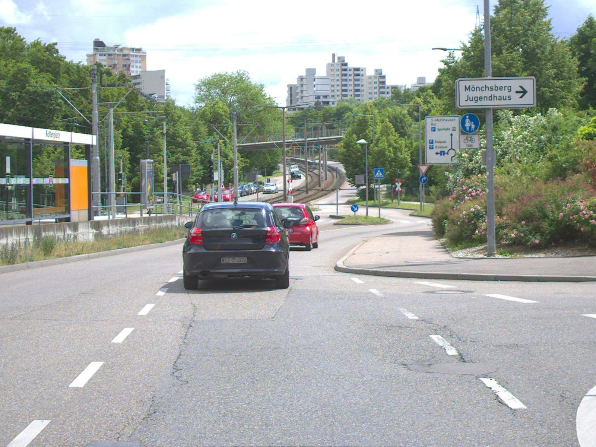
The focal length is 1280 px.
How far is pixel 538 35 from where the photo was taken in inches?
2064

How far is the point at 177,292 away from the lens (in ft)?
66.0

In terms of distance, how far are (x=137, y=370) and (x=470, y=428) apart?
12.3 ft

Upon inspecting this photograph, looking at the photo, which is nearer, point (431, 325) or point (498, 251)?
point (431, 325)

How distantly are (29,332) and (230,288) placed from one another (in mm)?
6833

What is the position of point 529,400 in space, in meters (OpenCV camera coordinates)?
(1.79, 1.36, 9.90)

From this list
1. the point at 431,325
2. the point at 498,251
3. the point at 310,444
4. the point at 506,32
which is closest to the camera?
the point at 310,444

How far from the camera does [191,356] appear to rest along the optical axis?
1250cm

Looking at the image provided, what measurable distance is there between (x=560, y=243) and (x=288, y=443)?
19464mm

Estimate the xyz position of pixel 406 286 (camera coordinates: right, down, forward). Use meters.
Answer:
(1.81, 1.04, 21.23)

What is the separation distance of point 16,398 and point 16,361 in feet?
7.19

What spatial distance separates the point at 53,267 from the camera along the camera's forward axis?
27.2 meters

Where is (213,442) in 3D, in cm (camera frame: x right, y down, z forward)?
(-54, 139, 813)

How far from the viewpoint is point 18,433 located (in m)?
8.42

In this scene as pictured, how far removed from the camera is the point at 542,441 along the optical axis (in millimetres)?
8259

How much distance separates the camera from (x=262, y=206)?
19980 millimetres

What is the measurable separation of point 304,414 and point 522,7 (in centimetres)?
4603

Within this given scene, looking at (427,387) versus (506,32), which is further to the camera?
(506,32)

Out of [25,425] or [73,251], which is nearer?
[25,425]

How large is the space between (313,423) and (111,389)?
2.04m

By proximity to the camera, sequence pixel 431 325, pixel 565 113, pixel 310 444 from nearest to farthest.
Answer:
1. pixel 310 444
2. pixel 431 325
3. pixel 565 113

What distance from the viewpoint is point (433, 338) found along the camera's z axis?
548 inches

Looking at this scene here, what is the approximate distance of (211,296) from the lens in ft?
64.2
